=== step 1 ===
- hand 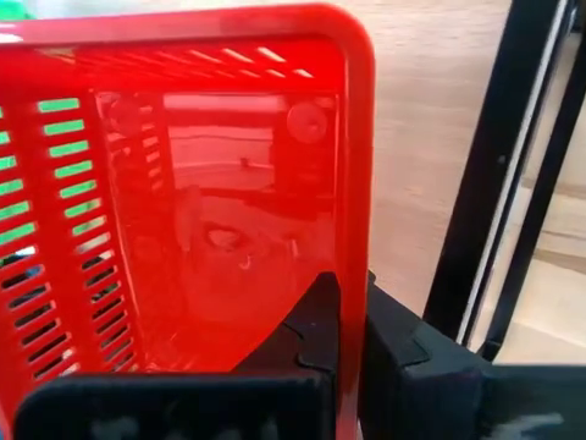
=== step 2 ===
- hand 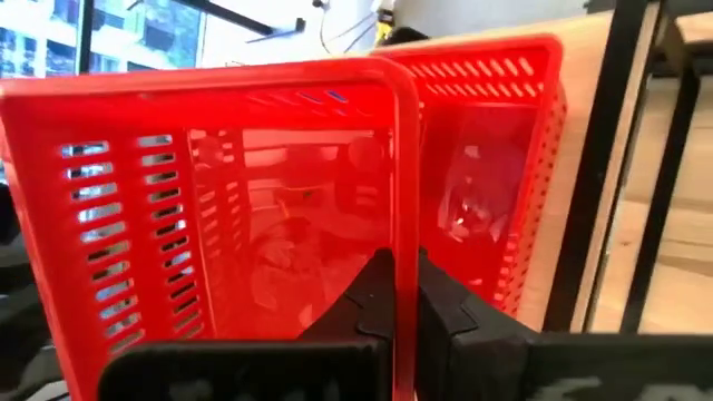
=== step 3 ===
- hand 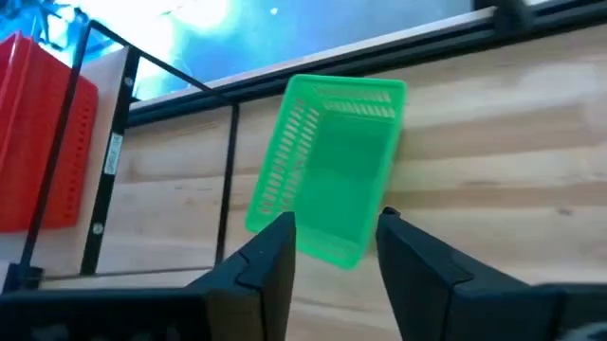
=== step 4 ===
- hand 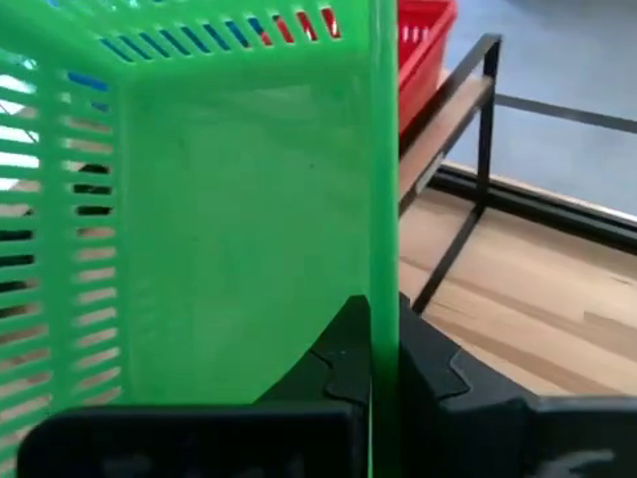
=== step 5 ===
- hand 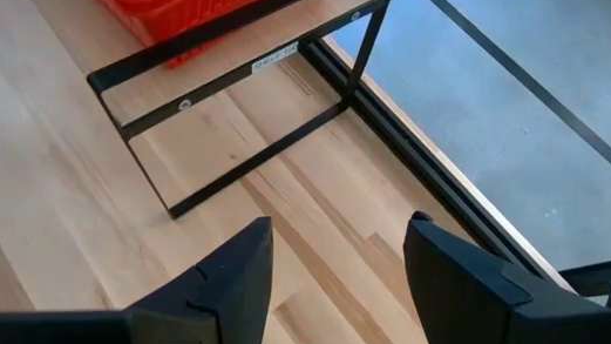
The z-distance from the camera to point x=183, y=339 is 4.5 cm.
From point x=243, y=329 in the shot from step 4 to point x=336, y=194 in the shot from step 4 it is 6.5 cm.
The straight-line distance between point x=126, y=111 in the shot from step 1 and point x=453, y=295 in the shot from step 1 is 15.9 cm.
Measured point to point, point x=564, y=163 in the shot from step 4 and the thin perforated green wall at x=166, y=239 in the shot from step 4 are 162.5 cm apart.
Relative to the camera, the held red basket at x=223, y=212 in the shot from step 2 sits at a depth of 18.1 cm.
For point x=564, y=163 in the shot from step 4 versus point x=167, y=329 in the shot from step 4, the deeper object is point x=564, y=163 in the shot from step 4.
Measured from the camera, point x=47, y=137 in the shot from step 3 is 23.3 cm away.
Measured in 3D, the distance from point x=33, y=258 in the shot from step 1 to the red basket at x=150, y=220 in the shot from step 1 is 5.1 cm.
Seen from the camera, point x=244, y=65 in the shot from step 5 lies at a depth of 21.8 cm.
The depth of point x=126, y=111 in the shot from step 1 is 18.3 cm.
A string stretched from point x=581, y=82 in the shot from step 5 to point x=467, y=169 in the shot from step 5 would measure 79.2 cm.
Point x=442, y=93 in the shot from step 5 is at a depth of 148.3 cm.
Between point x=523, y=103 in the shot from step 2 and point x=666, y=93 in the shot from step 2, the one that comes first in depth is point x=523, y=103 in the shot from step 2.
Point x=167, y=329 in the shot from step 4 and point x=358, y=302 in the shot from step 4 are 10.9 cm apart.
